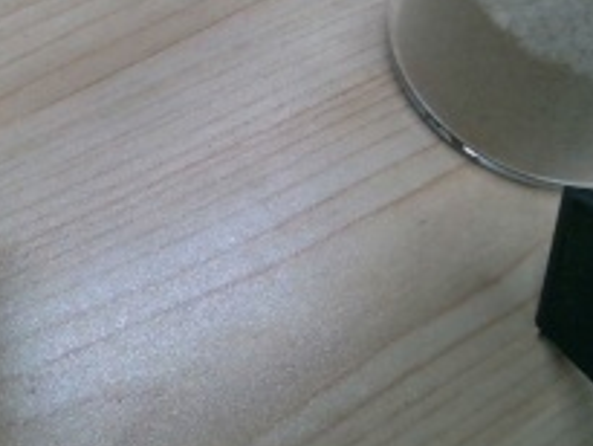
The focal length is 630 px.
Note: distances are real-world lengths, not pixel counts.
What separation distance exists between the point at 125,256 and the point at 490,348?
65mm

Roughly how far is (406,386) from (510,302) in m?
0.03

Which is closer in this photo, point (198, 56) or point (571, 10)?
point (571, 10)

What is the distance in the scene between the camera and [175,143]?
0.397ft

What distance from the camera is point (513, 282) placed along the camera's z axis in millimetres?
122

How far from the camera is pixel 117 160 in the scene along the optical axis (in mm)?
118

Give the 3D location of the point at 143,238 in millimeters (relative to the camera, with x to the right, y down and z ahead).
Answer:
(-28, 3, 113)

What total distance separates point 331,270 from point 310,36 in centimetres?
5.3

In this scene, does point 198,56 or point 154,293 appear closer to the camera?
point 154,293

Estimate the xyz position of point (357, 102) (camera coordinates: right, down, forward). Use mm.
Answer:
(12, -25, 132)

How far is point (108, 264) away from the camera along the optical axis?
0.359 feet

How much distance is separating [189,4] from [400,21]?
45 mm

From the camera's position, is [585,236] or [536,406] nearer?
[585,236]

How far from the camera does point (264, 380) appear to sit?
10.7 centimetres

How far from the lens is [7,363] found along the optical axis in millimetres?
100

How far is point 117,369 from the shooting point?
0.10m

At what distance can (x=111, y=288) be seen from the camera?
108mm

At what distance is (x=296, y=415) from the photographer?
106 millimetres

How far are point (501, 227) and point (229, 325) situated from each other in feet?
0.18

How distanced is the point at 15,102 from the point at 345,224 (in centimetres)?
6.9

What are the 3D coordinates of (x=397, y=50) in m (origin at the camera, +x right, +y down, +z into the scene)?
(0.020, -0.035, 0.132)
